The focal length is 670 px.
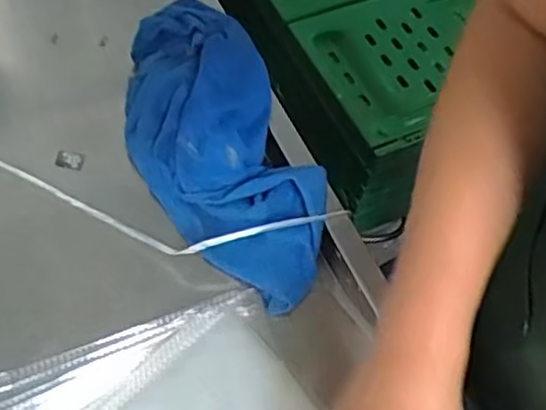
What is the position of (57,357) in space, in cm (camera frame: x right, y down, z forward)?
(-16.6, 11.8, 51.1)

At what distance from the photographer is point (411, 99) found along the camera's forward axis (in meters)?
0.714

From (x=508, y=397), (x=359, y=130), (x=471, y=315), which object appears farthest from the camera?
(x=359, y=130)

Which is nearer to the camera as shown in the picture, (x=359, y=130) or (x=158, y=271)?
(x=158, y=271)

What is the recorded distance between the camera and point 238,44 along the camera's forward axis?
0.600m

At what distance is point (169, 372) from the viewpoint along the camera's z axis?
0.502m

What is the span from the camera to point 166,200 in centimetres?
57.3

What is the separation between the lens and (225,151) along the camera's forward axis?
0.569 meters

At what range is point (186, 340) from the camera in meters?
0.514

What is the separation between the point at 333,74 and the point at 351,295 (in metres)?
0.283

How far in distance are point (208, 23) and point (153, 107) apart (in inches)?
3.70

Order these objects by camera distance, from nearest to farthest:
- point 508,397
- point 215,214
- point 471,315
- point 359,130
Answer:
1. point 471,315
2. point 508,397
3. point 215,214
4. point 359,130

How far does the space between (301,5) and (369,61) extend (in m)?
0.107

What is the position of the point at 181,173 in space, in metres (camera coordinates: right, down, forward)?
(-0.077, -0.027, 0.562)

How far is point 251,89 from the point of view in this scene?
1.922ft

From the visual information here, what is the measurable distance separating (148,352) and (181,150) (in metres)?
0.168

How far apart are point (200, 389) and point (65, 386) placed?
101 millimetres

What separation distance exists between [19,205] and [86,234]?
66 mm

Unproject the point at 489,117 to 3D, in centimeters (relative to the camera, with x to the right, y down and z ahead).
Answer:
(12.0, -4.9, 37.7)

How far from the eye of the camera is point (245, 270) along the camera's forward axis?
0.540m

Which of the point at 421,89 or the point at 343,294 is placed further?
the point at 421,89

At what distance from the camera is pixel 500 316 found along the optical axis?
1.521 feet

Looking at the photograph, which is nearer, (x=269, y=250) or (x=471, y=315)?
(x=471, y=315)
